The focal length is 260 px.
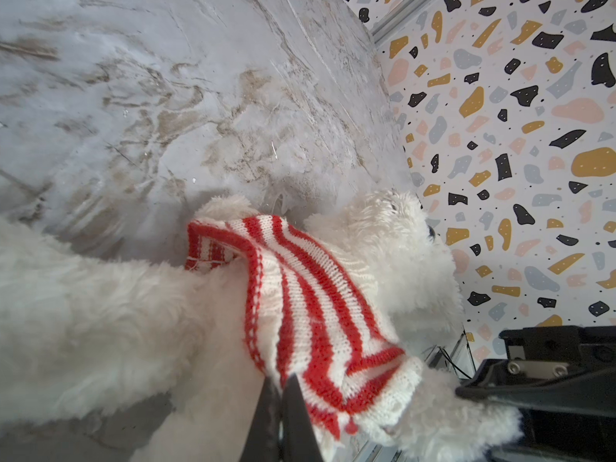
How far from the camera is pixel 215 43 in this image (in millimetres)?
251

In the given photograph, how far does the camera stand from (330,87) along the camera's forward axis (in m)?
0.432

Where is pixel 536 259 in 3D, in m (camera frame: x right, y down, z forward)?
(0.496, 0.060, 0.630)

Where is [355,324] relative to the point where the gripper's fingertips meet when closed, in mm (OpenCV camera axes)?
(33, -14, 32)

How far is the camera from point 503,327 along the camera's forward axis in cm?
66.4

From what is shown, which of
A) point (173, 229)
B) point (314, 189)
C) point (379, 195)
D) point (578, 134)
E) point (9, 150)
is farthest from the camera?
point (578, 134)

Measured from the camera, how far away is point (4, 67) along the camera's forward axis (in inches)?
4.82

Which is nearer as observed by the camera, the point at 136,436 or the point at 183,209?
the point at 136,436

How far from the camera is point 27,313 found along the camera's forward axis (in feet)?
0.260

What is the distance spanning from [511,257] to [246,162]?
67.2cm

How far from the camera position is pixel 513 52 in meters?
0.634

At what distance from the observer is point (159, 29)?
20.5cm

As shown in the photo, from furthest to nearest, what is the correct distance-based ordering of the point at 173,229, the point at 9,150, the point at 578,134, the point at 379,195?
the point at 578,134 > the point at 379,195 > the point at 173,229 > the point at 9,150

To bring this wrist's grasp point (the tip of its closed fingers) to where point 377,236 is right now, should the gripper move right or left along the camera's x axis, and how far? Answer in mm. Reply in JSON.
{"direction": "right", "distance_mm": 58}

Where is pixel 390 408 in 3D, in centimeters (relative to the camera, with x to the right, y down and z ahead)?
(3.5, 7.2, 11.4)

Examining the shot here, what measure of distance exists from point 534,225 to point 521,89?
0.275m

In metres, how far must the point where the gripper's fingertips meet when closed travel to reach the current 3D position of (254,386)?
0.010

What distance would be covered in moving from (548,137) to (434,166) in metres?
0.205

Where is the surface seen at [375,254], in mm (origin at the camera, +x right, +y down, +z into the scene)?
(45, 15, 182)

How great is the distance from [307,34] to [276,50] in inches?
4.53

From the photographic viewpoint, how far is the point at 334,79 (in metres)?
0.457

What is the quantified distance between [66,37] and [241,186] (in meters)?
0.141

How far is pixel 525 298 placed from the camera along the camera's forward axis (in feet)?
2.101

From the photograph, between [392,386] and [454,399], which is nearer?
[392,386]

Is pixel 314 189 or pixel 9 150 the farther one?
pixel 314 189

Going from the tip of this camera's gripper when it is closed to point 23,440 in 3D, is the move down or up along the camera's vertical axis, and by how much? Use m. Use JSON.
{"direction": "down", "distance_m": 0.029}
